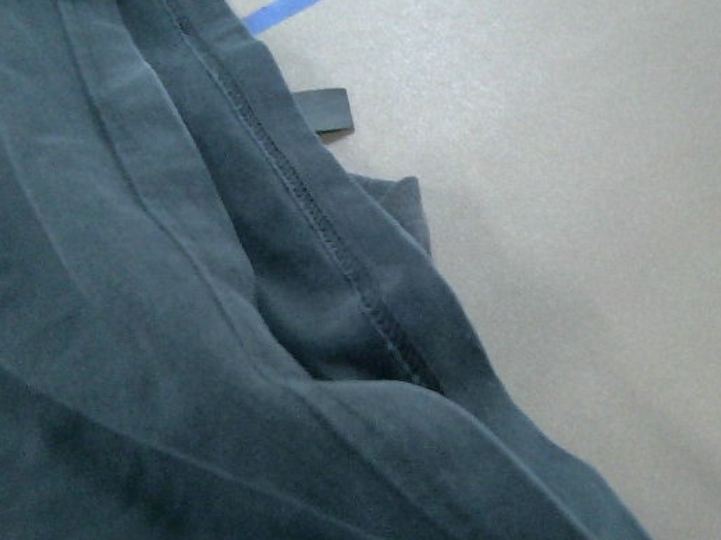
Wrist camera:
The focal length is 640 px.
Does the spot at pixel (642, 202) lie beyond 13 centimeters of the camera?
Yep

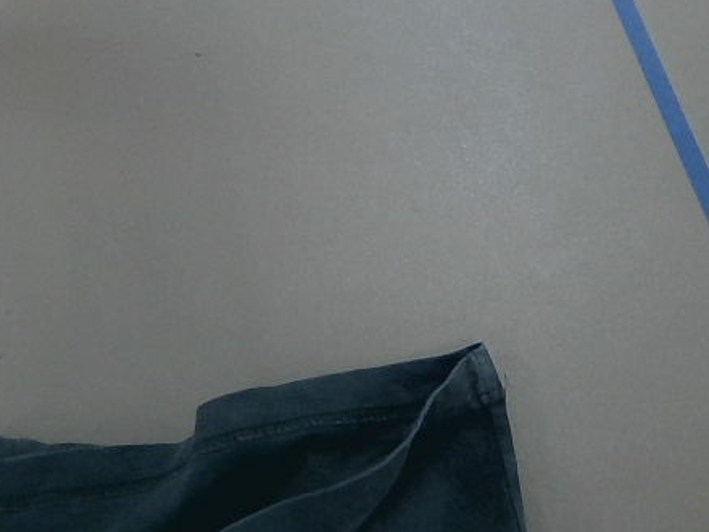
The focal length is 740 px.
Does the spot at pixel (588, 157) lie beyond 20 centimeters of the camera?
Yep

